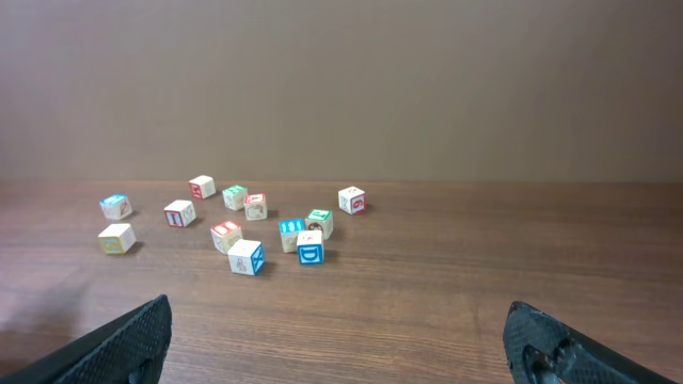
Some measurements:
Operator: Measuring horizontal pixel position from the image's left edge, is the blue-faced cube at [245, 254] nearer to that edge than the red-faced cube at [352, 195]?
Robot: yes
Operator: In the image, which direction should the red-faced cube at [352, 195] be nudged to increase its distance from the blue-faced cube at [245, 254], right or left?
Robot: right
Operator: If you index the photo as a matrix with rows counted from the top, does the blue-faced cube at [245, 254] sit in a later row than the red-faced cube at [352, 195]?
Robot: yes
